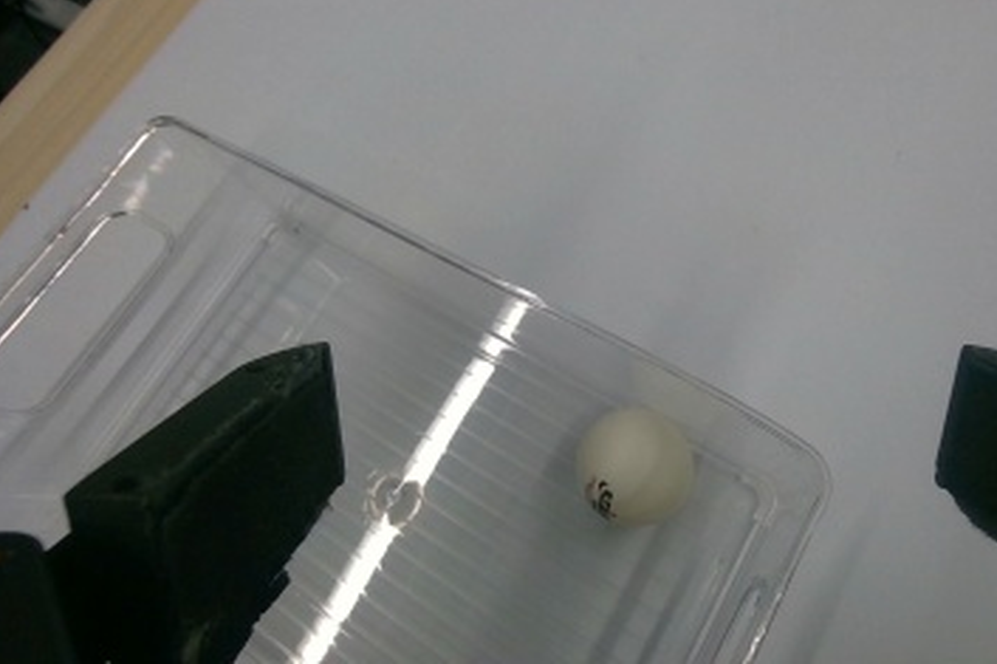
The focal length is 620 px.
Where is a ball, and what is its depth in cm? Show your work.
Pixel: (634, 461)
Opposite edges: (593, 426), (676, 510)
Span in the image = sqrt((676 - 593)^2 + (510 - 426)^2) = 118 px
Real span ≈ 4.0 cm
Depth = focal length * real span / span in the image = 620 * 4.0 / 118 = 21.0 cm
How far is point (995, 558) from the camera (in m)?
0.219
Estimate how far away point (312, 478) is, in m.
0.078
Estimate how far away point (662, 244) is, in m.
0.270
